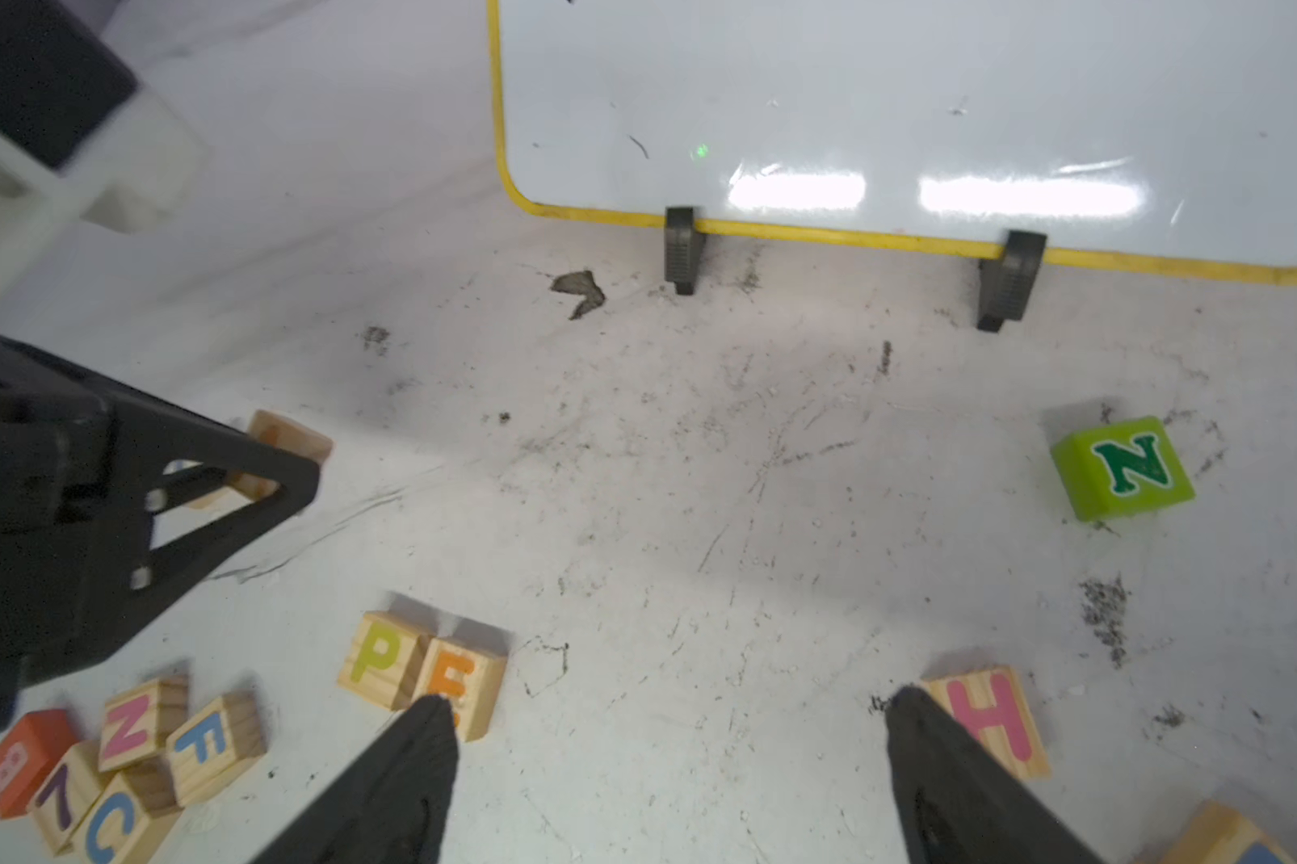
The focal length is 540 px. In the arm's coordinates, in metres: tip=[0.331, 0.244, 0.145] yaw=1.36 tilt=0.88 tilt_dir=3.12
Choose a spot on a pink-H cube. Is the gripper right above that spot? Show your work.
Pink-H cube: at (989, 719)
Spot straight below the gripper: (740, 686)
Gap right in the picture ≈ 0.083 m
Gap up in the picture ≈ -0.008 m
Picture right, in the arm's axes = (cos(yaw), sin(yaw)) = (cos(1.36), sin(1.36)) = (0.209, 0.978)
Picture up, in the arm's axes = (-sin(yaw), cos(yaw)) = (-0.978, 0.209)
Move = gap right * picture right + gap up * picture up = 0.083 * (0.209, 0.978) + (-0.008) * (-0.978, 0.209) = (0.025, 0.080) m
Target = tip + move = (0.331, 0.244) + (0.025, 0.080) = (0.356, 0.324) m
Distance to move = sqrt(0.025^2 + 0.080^2) = 0.084 m
Lined up (within 0.02 m)? 0.084 >= 0.02, so no
